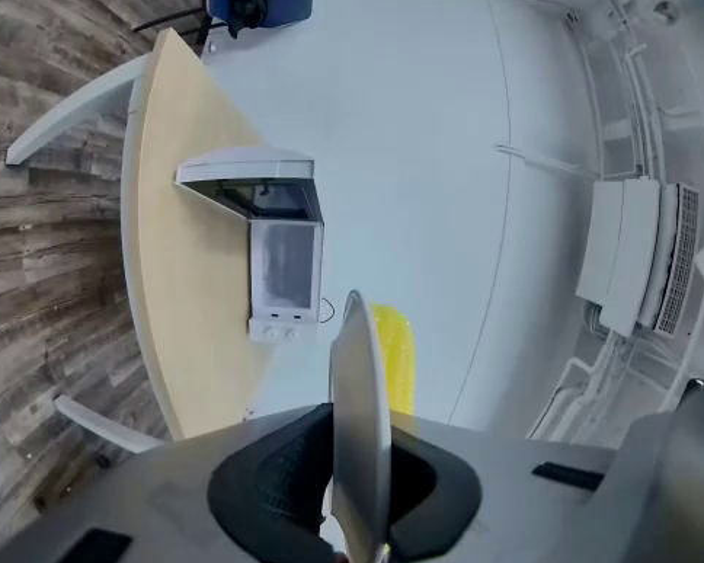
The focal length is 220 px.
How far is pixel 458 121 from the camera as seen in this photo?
1.058 m

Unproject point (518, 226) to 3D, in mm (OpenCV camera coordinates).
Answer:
(1070, -363, 1238)

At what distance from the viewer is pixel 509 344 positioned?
1.453 m

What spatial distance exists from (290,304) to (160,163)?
532mm

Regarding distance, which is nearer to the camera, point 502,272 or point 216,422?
point 216,422

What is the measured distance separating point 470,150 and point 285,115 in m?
1.034

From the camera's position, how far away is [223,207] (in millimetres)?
453

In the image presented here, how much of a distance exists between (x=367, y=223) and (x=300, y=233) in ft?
1.916

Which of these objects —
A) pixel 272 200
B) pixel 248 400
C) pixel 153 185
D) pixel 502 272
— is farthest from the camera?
pixel 502 272

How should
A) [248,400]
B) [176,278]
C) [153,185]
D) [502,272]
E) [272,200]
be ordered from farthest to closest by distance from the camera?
[502,272] → [248,400] → [272,200] → [176,278] → [153,185]

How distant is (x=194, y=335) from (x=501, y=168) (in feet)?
5.416

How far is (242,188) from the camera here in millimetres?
338

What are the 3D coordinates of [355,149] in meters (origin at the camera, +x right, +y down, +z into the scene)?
(0.028, -0.693, 1.065)

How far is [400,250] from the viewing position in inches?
47.85

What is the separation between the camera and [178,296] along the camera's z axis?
0.319 m

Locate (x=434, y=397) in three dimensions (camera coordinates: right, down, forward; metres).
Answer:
(0.640, 0.874, 1.506)

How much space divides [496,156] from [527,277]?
0.814 m

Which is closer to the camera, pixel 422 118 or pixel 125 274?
pixel 125 274

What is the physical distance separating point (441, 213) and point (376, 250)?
1.409ft

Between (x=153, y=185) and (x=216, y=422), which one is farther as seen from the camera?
(x=216, y=422)

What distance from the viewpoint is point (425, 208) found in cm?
117.0

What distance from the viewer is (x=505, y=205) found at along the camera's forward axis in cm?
120.0

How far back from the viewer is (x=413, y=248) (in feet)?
3.994
